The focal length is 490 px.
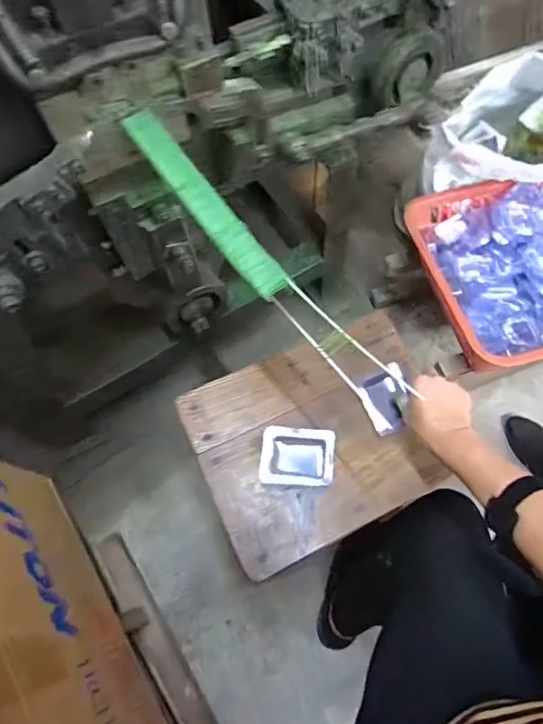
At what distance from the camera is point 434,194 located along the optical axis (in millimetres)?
913

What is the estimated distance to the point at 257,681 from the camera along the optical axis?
954 mm

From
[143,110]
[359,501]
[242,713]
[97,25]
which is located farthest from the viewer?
[242,713]

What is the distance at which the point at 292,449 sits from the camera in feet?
2.016

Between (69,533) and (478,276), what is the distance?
2.773ft

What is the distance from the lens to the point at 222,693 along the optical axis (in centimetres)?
94.4

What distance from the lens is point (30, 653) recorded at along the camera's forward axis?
500 mm

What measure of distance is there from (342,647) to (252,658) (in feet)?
0.557

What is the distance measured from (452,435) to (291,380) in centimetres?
22.5

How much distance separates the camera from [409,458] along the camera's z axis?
2.034 ft

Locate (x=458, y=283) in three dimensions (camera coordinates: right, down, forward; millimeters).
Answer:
(370, -156, 909)

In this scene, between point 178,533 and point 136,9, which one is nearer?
point 136,9

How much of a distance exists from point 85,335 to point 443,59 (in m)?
1.322

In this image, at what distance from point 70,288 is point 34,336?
115 millimetres

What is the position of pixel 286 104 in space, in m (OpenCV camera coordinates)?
(0.026, -0.353, 0.653)

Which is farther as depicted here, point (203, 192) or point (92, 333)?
point (92, 333)

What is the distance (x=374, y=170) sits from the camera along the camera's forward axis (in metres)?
1.454

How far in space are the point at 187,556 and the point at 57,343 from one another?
1.600 feet

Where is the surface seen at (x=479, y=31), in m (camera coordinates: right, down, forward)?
(0.665, -1.046, 1.421)

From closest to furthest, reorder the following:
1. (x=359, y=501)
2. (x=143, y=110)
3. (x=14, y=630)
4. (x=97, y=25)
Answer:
(x=97, y=25), (x=14, y=630), (x=143, y=110), (x=359, y=501)

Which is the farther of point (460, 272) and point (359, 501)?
point (460, 272)

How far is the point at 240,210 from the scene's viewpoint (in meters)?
1.272

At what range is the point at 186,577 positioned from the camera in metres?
0.992
